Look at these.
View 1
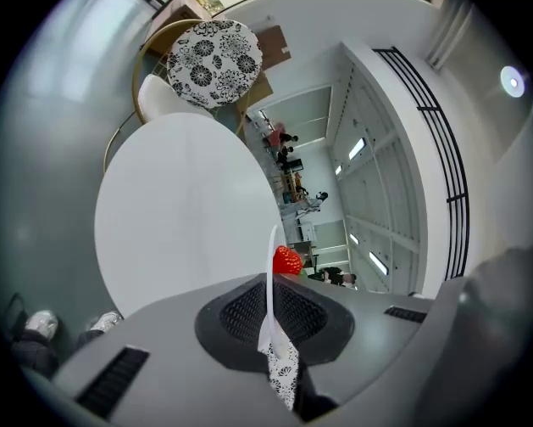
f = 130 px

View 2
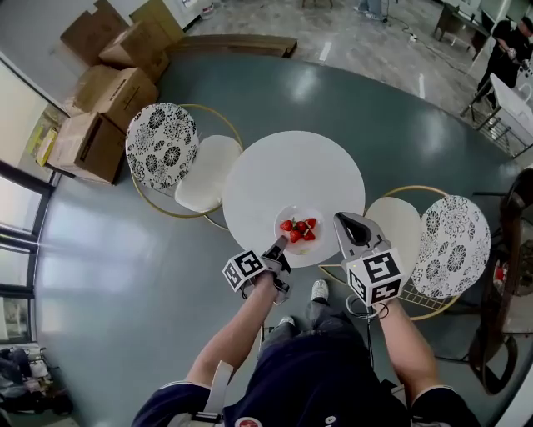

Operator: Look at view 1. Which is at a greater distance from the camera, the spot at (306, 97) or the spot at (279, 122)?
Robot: spot at (279, 122)
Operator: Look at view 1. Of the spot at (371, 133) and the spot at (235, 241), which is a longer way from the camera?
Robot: spot at (371, 133)
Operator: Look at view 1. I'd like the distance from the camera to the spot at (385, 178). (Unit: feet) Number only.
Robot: 6.9
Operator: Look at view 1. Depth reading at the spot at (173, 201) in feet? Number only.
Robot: 0.4
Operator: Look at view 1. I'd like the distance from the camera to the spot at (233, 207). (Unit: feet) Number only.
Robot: 0.8
